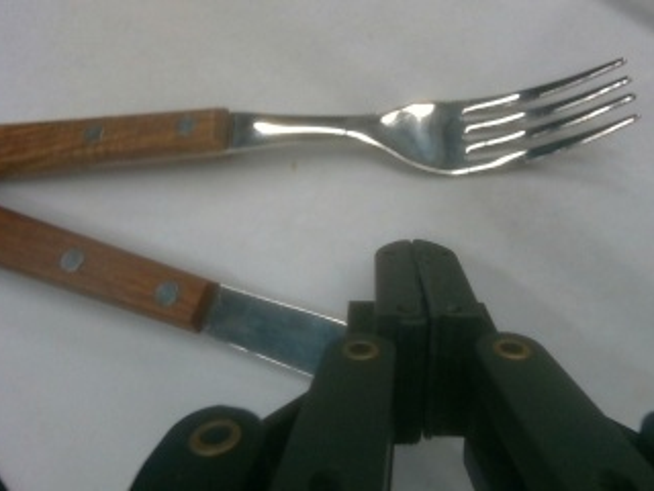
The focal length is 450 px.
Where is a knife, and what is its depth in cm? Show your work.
Position in the image: (283, 332)
Edge pixels: (124, 308), (141, 258)
Apparent span = √((141 - 124)² + (308 - 258)²) = 53 px
True span ≈ 1.3 cm
Distance from the camera = focal length · true span / apparent span = 450 · 1.3 / 53 = 11.0 cm
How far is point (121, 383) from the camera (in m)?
0.112
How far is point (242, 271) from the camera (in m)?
0.120
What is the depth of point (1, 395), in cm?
11.3
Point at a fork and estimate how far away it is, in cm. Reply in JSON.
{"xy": [452, 138], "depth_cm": 12.6}
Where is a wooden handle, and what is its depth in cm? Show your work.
Position in the image: (7, 150)
Edge pixels: (82, 118), (85, 165)
Apparent span = √((85 - 82)² + (165 - 118)²) = 47 px
True span ≈ 1.4 cm
Distance from the camera = focal length · true span / apparent span = 450 · 1.4 / 47 = 13.4 cm
